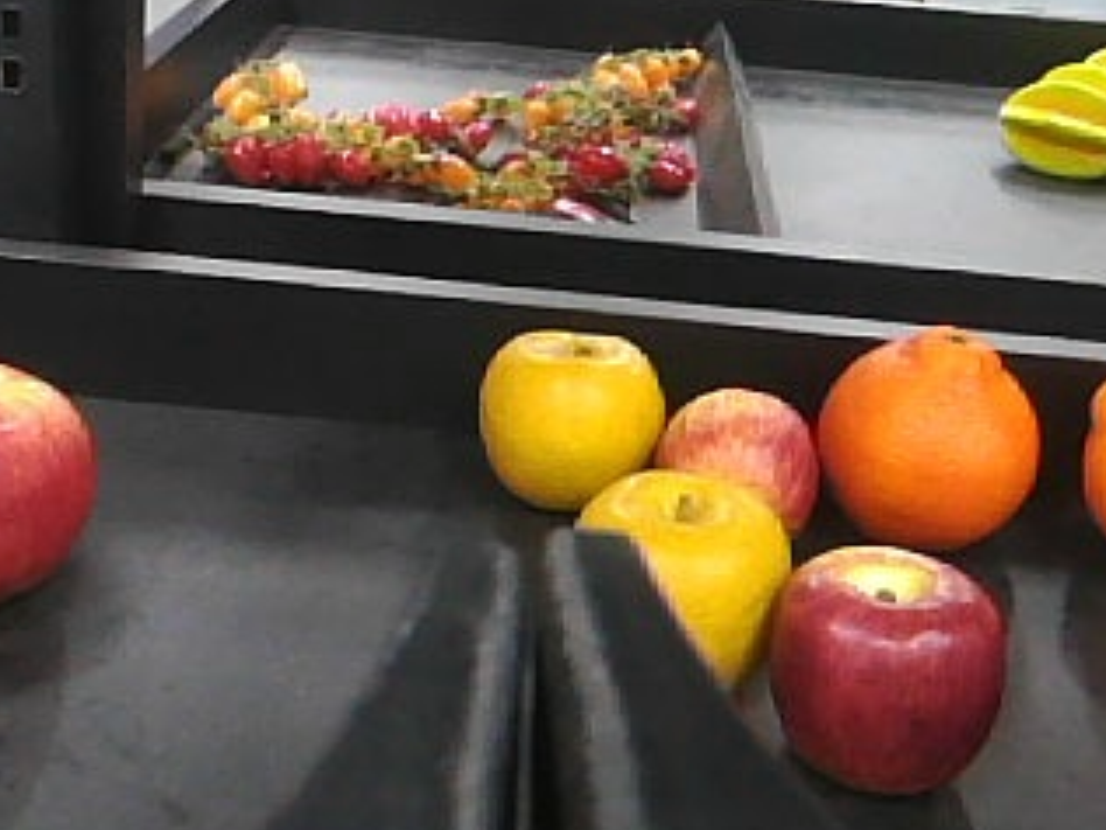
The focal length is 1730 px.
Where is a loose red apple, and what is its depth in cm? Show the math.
Position in the image: (887, 667)
Edge pixels: (887, 548), (887, 793)
Size in pixels = 793 - 548 = 245 px
Physical size ~ 8.2 cm
Distance from the camera = focal length * physical size / size in pixels = 1730 * 8.2 / 245 = 57.9 cm
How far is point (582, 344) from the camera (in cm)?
76.4
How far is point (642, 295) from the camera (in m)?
0.908
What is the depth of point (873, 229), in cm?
115.4
